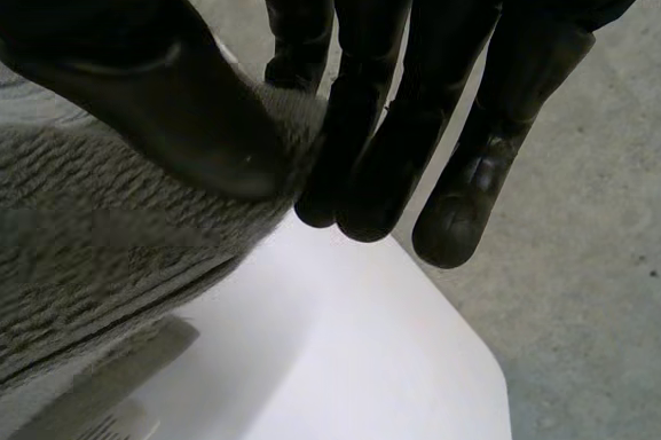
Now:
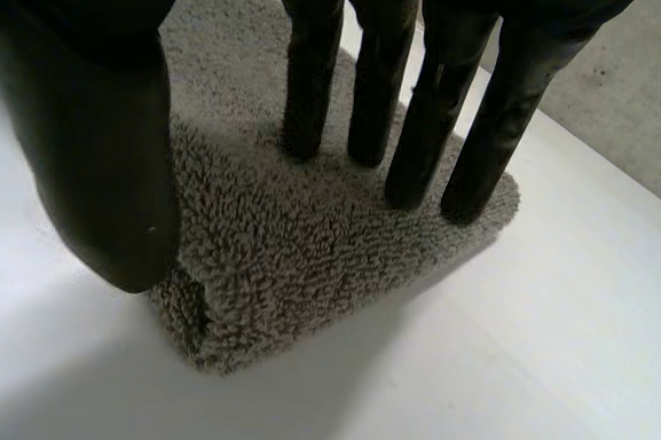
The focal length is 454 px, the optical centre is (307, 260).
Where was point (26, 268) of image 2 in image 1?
out of view
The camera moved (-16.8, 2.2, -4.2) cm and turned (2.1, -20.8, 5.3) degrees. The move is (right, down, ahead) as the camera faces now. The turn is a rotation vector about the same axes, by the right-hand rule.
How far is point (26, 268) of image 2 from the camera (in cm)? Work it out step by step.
Match in image 1: out of view, so can't triangulate
Estimated depth ≈ 13.3 cm
